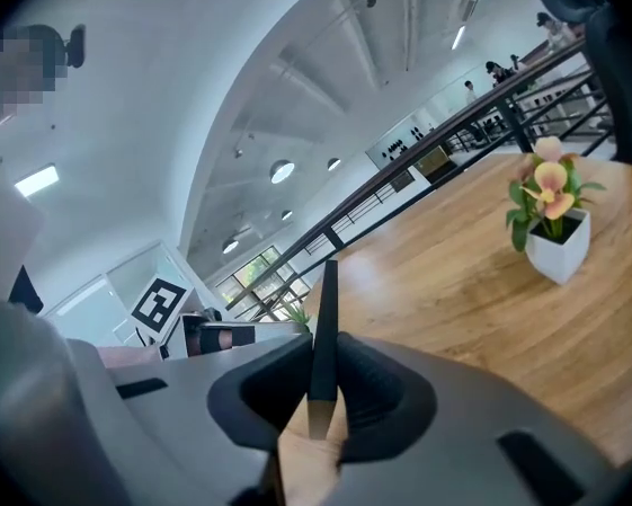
Out of the surface at (197, 188) and the surface at (317, 192), closest to the camera is the surface at (197, 188).
From where the picture was taken, the surface at (429, 268) is about 0.31 meters away.
Ranking the surface at (256, 122) and the surface at (461, 151) by depth, the farther comes out as the surface at (461, 151).
Measured point to point, the surface at (256, 122) and the surface at (461, 151) are 5.05 meters apart.
The surface at (254, 177) appears at a camera distance of 4.22 meters.
From where the picture was taken, the surface at (345, 131) is about 4.60 meters away.
